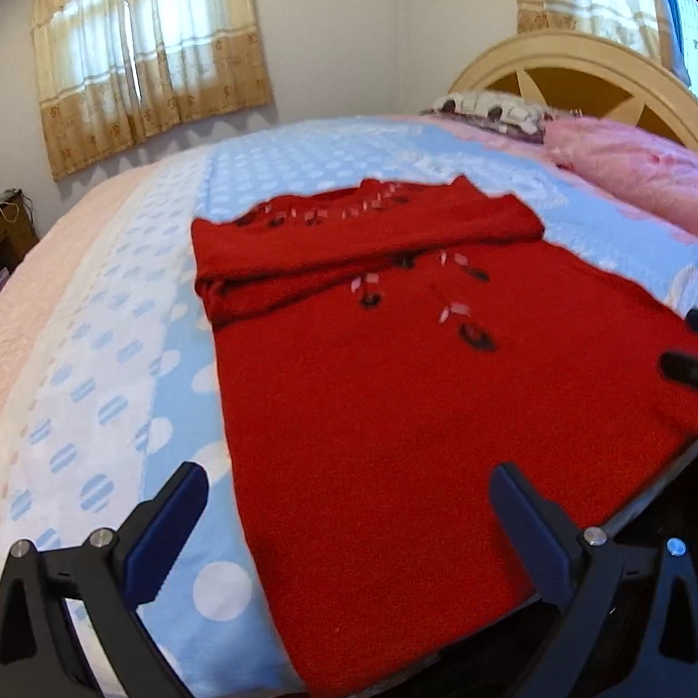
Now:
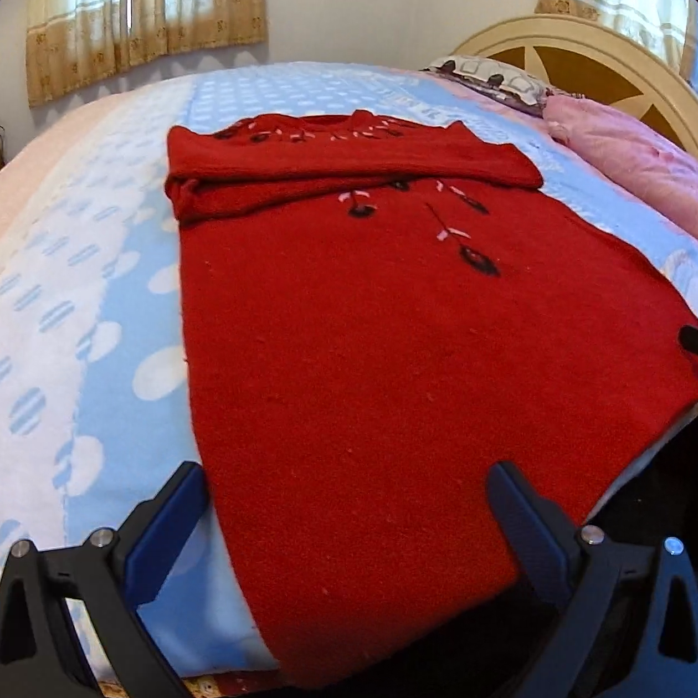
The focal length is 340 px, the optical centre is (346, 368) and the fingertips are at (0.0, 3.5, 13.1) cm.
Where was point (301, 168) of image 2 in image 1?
[315, 260]
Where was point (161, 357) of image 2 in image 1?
[209, 451]
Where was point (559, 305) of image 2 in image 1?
[553, 372]
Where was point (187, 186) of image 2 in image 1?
[214, 290]
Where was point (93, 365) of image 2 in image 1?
[152, 456]
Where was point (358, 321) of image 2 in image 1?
[368, 416]
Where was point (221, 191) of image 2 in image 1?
[245, 290]
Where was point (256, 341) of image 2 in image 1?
[285, 439]
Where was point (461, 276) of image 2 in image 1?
[459, 359]
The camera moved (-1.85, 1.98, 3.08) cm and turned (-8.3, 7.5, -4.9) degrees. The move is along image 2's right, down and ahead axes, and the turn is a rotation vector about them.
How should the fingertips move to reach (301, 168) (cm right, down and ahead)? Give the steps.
In image 1: (315, 260)
Lens distortion: too large to triangulate
Depth ≈ 22.9 cm
Right of the camera ≈ -3.6 cm
Down from the camera ≈ -15.6 cm
From the fingertips = (right, down, depth) - fingertips = (-3.6, -15.6, 22.9) - (0.0, 3.5, 13.1) = (-3.6, -19.1, 9.8) cm
Between the fingers? no
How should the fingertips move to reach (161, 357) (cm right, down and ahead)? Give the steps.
In image 1: (209, 451)
Lens distortion: too large to triangulate
Depth ≈ 14.3 cm
Right of the camera ≈ -8.7 cm
Down from the camera ≈ -0.5 cm
From the fingertips = (right, down, depth) - fingertips = (-8.7, -0.5, 14.3) - (0.0, 3.5, 13.1) = (-8.7, -4.0, 1.2) cm
Between the fingers? no
